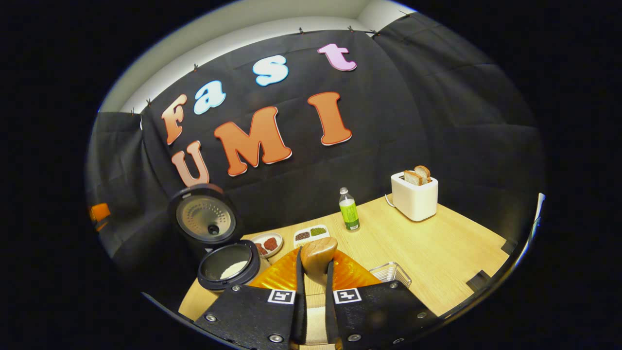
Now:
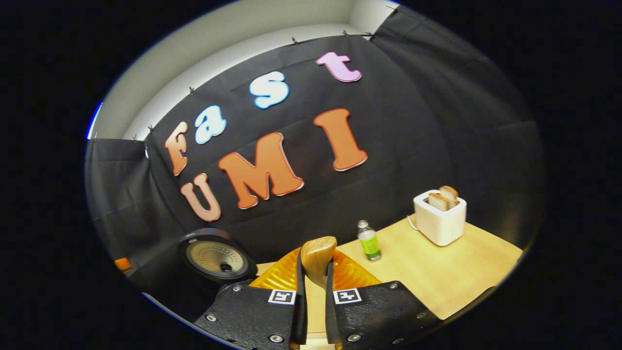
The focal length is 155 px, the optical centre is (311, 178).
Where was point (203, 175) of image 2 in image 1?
[197, 142]
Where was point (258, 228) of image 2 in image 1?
[245, 196]
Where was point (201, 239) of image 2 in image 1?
[196, 194]
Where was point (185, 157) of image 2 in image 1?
[180, 126]
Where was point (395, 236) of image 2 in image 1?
[373, 210]
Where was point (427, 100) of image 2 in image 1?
[415, 94]
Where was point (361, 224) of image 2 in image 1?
[342, 191]
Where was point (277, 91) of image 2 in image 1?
[278, 71]
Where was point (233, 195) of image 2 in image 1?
[224, 162]
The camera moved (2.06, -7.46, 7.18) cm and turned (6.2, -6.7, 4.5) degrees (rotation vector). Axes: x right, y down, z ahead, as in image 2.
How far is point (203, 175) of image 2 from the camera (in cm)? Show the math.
Same point in image 1: (197, 142)
Lens distortion: too large to triangulate
Depth by eye ≈ 72.2 cm
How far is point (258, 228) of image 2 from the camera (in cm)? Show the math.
Same point in image 1: (245, 196)
Lens distortion: too large to triangulate
Depth by eye ≈ 75.0 cm
